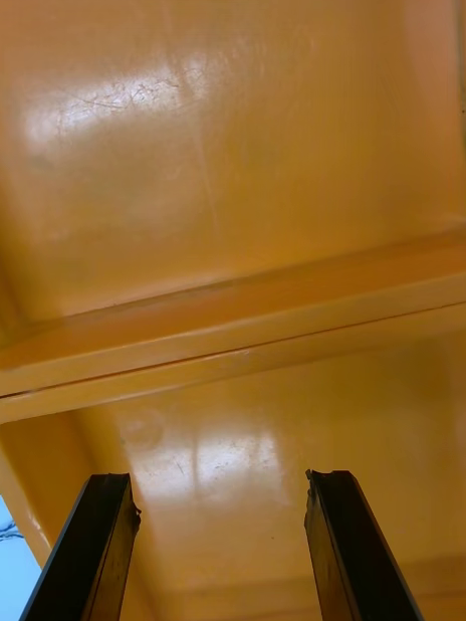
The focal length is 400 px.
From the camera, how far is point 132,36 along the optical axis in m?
0.213

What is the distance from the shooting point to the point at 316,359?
0.666 feet

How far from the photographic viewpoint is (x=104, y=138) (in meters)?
0.231

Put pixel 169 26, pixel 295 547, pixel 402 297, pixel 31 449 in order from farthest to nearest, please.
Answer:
pixel 295 547
pixel 31 449
pixel 169 26
pixel 402 297

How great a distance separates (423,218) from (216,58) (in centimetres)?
15.4

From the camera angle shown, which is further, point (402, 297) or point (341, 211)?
point (341, 211)

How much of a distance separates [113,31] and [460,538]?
1.420 ft

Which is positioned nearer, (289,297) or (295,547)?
(289,297)

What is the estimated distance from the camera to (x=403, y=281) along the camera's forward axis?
0.193 meters

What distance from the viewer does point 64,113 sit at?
0.745 ft

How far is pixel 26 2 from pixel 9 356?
0.199 meters

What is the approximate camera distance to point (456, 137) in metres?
0.225

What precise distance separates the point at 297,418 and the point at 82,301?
0.173 meters

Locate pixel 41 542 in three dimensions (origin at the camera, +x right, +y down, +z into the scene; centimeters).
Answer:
(-12.2, 14.8, 25.1)

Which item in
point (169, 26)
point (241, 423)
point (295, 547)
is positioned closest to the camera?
point (169, 26)

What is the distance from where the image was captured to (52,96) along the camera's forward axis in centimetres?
22.4

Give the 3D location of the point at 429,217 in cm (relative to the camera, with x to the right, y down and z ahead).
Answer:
(12.0, -5.7, 24.1)

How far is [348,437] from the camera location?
29.3 cm

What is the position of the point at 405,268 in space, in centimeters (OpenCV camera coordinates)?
(9.1, -2.2, 20.9)

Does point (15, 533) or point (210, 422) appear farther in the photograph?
point (15, 533)

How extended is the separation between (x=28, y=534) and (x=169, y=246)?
0.204 metres

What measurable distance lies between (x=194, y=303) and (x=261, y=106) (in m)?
0.121

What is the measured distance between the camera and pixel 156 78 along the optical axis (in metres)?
0.220
